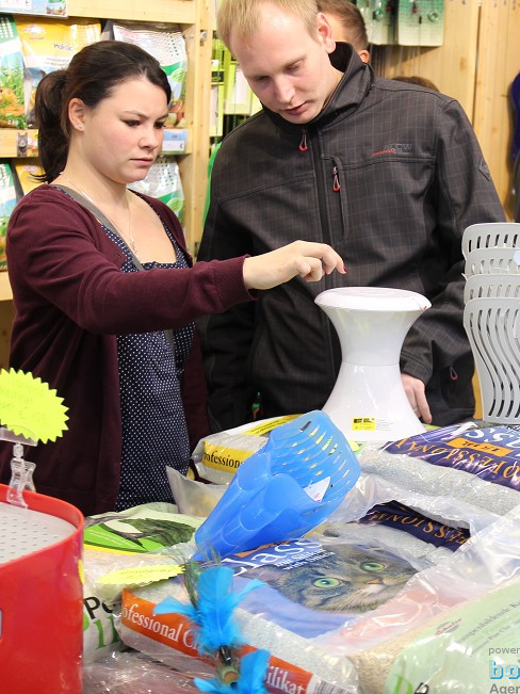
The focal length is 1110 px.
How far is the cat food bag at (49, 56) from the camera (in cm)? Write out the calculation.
Opposite edges: (32, 18), (32, 127)
True size: about 30.7 cm
Size in pixels = 127 - 18 = 109 px
Distance = focal length * true size / size in pixels = 1110 * 30.7 / 109 = 312.6 cm
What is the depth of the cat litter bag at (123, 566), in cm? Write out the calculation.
Opposite edges: (114, 512), (114, 650)
True size: about 15.9 cm
Size in pixels = 650 - 512 = 138 px
Distance = focal length * true size / size in pixels = 1110 * 15.9 / 138 = 127.9 cm
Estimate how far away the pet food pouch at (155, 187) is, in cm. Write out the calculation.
Opposite edges: (130, 184), (183, 219)
True size: about 19.4 cm
Size in pixels = sqrt((183 - 130)^2 + (219 - 184)^2) = 64 px
Distance = focal length * true size / size in pixels = 1110 * 19.4 / 64 = 336.5 cm
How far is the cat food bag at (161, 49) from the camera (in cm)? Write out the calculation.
Opposite edges: (114, 22), (183, 126)
True size: about 37.8 cm
Size in pixels = sqrt((183 - 114)^2 + (126 - 22)^2) = 125 px
Distance = focal length * true size / size in pixels = 1110 * 37.8 / 125 = 335.7 cm
